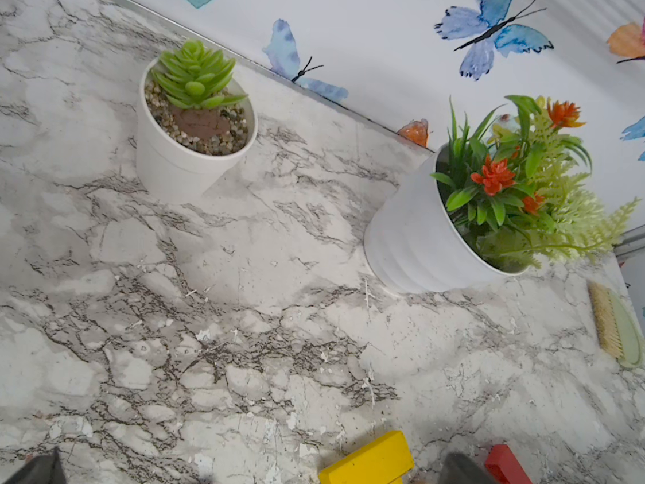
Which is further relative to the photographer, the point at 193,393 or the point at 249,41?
the point at 249,41

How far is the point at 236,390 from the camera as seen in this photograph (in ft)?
1.00

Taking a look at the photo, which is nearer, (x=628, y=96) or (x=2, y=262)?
(x=2, y=262)

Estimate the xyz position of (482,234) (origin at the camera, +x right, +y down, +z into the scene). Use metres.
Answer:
(0.145, -0.006, 0.408)

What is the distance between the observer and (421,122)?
0.60 metres

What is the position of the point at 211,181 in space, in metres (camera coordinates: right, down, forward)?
(-0.094, -0.047, 0.310)

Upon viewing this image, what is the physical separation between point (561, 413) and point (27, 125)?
26.16 inches

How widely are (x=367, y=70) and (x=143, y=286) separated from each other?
38.8 cm

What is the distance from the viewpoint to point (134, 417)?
0.25 metres

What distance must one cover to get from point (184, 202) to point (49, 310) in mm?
140

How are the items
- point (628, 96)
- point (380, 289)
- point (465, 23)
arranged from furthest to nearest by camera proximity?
point (628, 96) > point (465, 23) > point (380, 289)

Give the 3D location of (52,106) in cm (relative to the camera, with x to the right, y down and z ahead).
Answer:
(-23.2, -11.0, 29.4)

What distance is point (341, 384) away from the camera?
0.37 meters

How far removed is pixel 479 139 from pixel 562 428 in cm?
37.6

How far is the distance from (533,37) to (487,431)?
0.42 meters

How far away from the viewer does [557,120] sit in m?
0.34

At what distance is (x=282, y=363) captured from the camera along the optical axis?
0.34 metres

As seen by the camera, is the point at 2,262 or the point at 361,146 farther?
the point at 361,146

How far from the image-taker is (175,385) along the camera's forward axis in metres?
0.28

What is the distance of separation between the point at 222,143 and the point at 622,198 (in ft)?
2.47

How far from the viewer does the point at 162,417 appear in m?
0.26

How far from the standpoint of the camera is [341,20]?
0.46 m

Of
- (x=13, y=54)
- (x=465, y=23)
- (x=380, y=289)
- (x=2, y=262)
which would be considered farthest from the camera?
(x=465, y=23)
